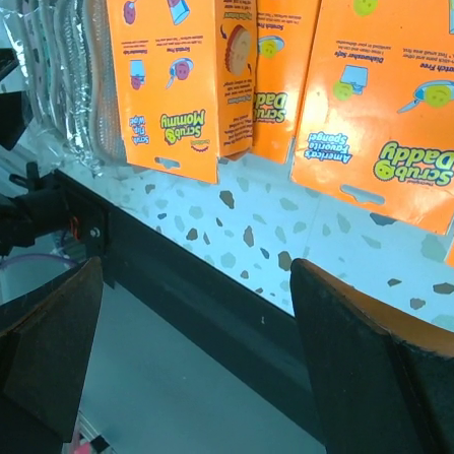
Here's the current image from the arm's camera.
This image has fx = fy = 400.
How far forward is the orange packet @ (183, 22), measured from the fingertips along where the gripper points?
About 16.3 centimetres

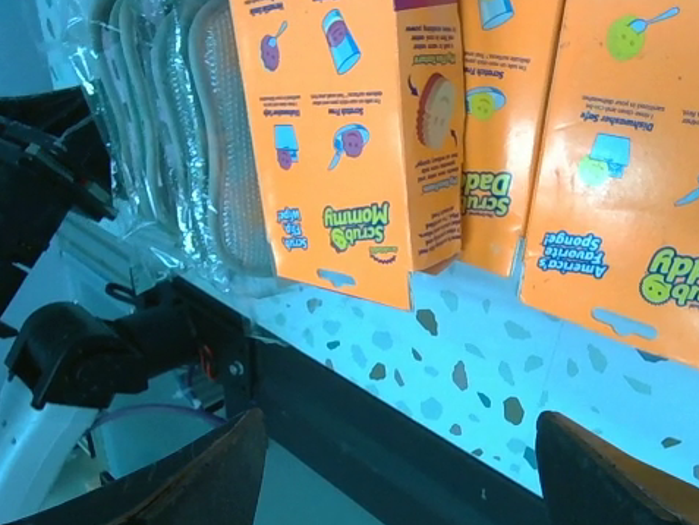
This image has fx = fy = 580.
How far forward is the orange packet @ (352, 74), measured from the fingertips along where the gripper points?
About 15.0 centimetres

